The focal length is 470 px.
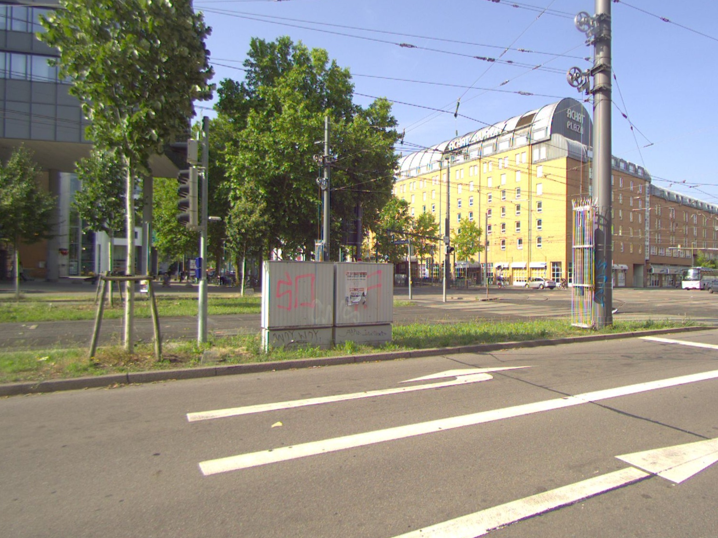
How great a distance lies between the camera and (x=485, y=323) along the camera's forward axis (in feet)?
40.7

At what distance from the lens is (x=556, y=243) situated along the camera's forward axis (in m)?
70.6

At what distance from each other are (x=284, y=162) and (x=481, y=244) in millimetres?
43157

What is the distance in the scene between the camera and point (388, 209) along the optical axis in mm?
63166

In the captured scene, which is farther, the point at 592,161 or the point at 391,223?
the point at 391,223

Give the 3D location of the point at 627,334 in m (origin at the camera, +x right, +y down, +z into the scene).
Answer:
(5.93, 1.40, 10.02)

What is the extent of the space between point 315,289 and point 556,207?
232 ft

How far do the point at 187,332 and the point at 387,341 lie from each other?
223 inches

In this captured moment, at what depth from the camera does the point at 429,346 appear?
7916 millimetres

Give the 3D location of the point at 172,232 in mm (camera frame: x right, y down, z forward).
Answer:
(-22566, -4255, 59635)

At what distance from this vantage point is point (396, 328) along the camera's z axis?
11763mm

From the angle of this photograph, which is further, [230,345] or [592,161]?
[592,161]

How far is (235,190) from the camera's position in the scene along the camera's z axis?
35.6 meters

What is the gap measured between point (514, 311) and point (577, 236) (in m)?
7.17

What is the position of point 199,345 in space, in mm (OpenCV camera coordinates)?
(-2628, 1218, 8097)

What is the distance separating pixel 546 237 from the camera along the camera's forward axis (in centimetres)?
7220

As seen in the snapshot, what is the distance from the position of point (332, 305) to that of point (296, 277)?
826 mm

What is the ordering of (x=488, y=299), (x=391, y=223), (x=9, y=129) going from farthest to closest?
(x=391, y=223) → (x=9, y=129) → (x=488, y=299)

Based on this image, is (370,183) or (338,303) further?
(370,183)

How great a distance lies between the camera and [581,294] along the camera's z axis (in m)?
11.0

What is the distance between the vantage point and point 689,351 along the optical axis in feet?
26.1

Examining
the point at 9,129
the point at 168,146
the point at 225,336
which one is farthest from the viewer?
the point at 9,129

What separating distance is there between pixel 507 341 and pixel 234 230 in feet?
86.7
